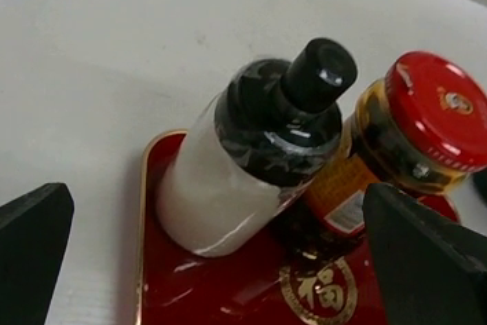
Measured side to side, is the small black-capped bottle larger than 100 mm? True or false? false
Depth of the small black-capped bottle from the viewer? 227 mm
